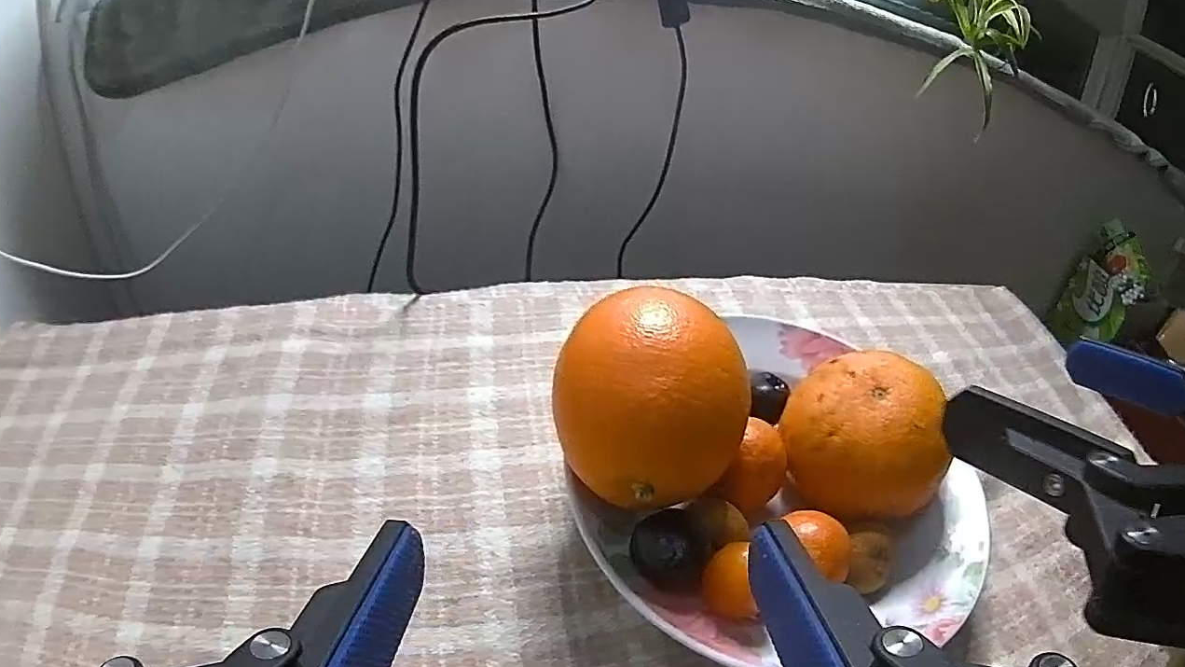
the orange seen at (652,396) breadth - 6.1 cm.
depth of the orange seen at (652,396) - 16.0 cm.
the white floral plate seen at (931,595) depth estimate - 17.5 cm.
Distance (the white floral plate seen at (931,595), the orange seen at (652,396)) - 13.4 cm.
